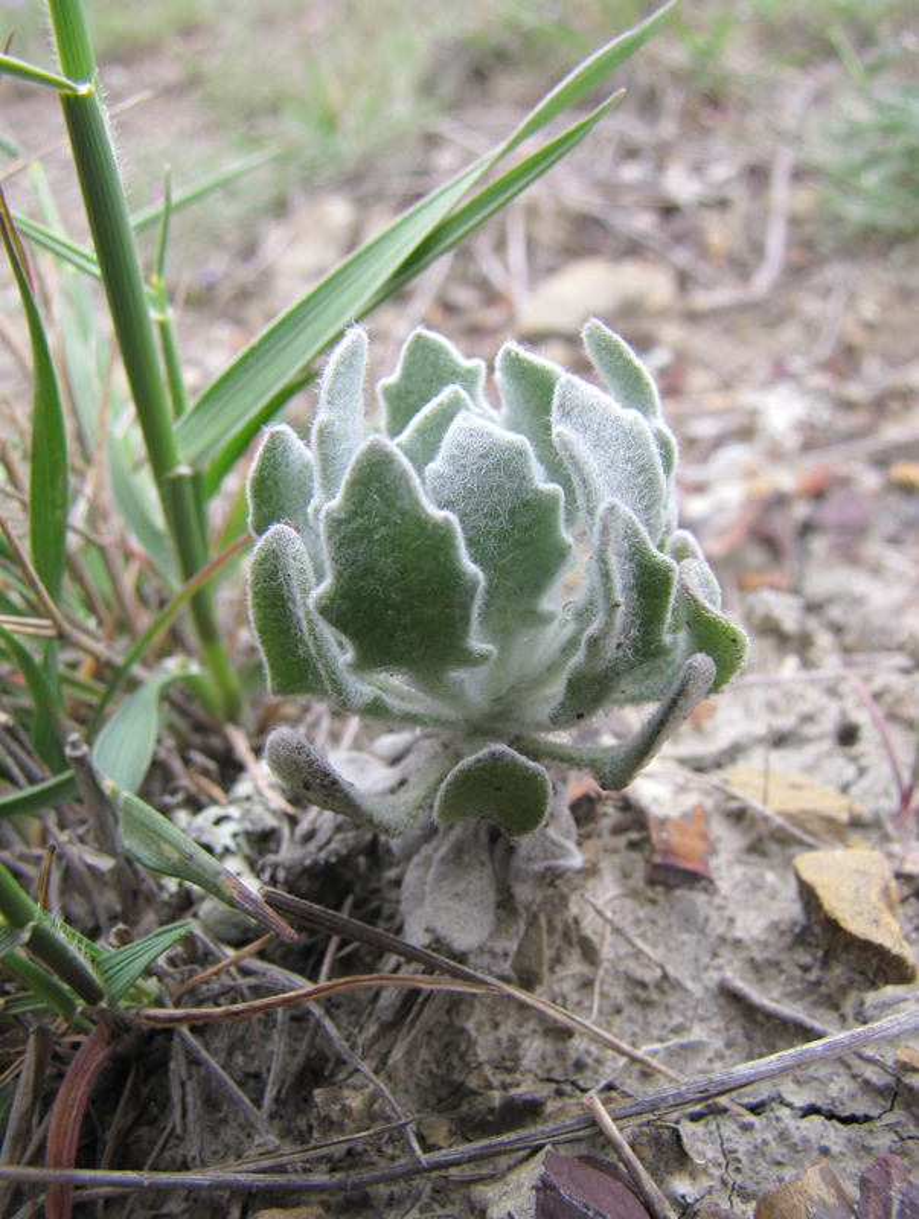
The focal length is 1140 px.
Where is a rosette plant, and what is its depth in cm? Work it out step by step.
Position in the image: (482, 576)
Endpoints: (422, 329), (532, 828)
Size in the image = sqrt((532 - 422)**2 + (828 - 329)**2) = 511 px
True size ~ 5.4 cm
Distance = focal length * true size / size in the image = 1140 * 5.4 / 511 = 12.0 cm
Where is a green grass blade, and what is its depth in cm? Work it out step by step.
Position in the image: (307, 328)
Endpoints: (182, 453), (483, 160)
Size in the image = sqrt((483 - 182)**2 + (453 - 160)**2) = 420 px
True size ~ 5.7 cm
Distance = focal length * true size / size in the image = 1140 * 5.7 / 420 = 15.5 cm
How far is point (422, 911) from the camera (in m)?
0.13
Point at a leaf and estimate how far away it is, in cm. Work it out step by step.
Position in the image: (491, 203)
Endpoints: (366, 310), (622, 93)
Size in the image = sqrt((622 - 366)**2 + (310 - 93)**2) = 336 px
True size ~ 4.4 cm
Distance = focal length * true size / size in the image = 1140 * 4.4 / 336 = 14.9 cm
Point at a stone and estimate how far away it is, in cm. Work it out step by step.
Position in the image: (598, 296)
Endpoints: (518, 319), (675, 278)
Size in the image = sqrt((675 - 518)**2 + (319 - 278)**2) = 162 px
True size ~ 3.8 cm
Distance = focal length * true size / size in the image = 1140 * 3.8 / 162 = 26.7 cm
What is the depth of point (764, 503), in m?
0.22
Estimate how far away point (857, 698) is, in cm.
17.8
